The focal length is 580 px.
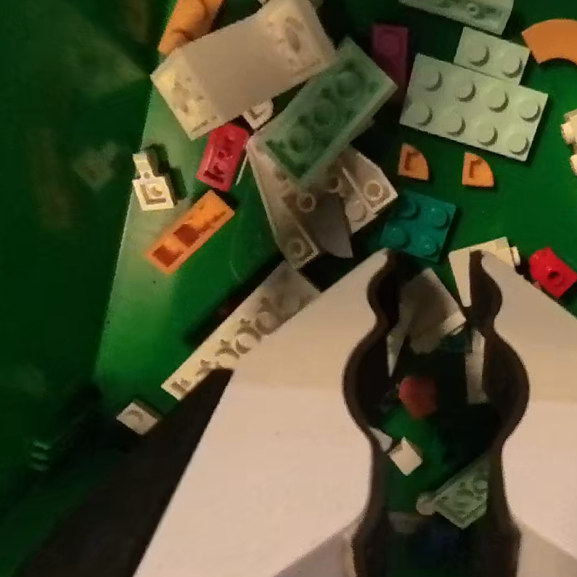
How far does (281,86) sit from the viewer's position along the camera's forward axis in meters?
0.14

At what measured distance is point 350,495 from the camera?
0.07 metres

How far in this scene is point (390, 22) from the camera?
0.440 feet

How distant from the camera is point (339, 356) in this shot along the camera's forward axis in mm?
98

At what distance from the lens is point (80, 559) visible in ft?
0.24

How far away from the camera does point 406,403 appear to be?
0.536ft

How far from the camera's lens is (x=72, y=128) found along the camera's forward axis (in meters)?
0.13

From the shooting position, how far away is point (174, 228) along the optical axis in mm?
158
